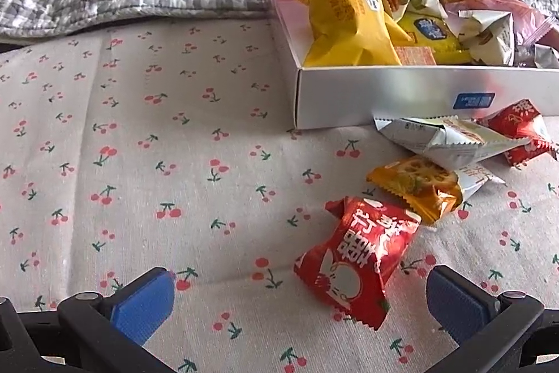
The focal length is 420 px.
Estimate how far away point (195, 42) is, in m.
0.363
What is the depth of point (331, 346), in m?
0.173
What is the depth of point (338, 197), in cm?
23.6
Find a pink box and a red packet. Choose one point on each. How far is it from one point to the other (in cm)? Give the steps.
Pink box: pixel (327, 96), depth ≈ 25.2 cm
Red packet: pixel (349, 270), depth ≈ 17.7 cm
Offset in the image plane ≈ 8.7 cm
Depth offset = 25.2 - 17.7 = 7.5 cm
Straight-line distance = sqrt(offset in the image plane^2 + depth offset^2) = sqrt(8.7^2 + 7.5^2) = 11.5 cm
